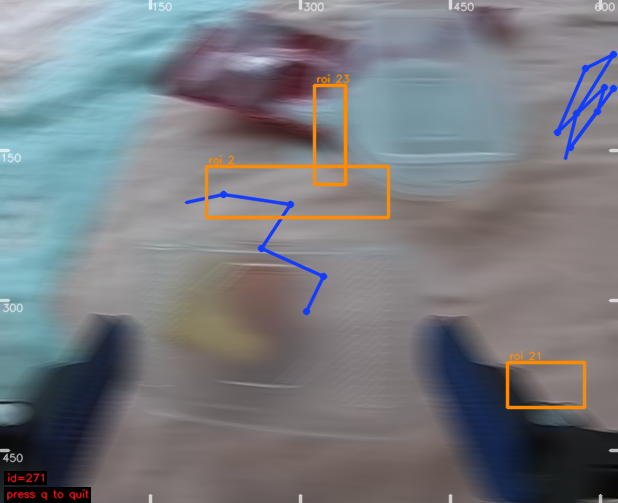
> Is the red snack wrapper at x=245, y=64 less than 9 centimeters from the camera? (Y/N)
N.
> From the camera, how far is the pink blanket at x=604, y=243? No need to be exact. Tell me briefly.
The camera is 16 centimeters from the pink blanket at x=604, y=243.
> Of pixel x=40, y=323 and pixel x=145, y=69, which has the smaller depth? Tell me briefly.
Pixel x=40, y=323 is closest.
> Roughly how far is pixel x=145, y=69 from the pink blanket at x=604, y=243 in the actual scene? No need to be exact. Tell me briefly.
approx 28 centimeters
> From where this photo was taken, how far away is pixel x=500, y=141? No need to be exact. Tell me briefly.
Its depth is about 16 centimeters.
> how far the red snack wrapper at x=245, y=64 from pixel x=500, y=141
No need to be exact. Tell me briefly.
I get 13 centimeters.
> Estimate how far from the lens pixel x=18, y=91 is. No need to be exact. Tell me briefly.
31 centimeters or so.
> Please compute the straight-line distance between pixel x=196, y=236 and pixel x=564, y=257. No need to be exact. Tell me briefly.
Somewhere around 16 centimeters.
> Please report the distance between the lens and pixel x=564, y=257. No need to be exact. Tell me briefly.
That's 16 centimeters.
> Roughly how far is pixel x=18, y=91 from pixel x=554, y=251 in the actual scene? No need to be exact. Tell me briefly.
Estimated: 39 centimeters.
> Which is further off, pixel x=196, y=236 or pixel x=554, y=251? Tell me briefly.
Pixel x=196, y=236, I'd say.
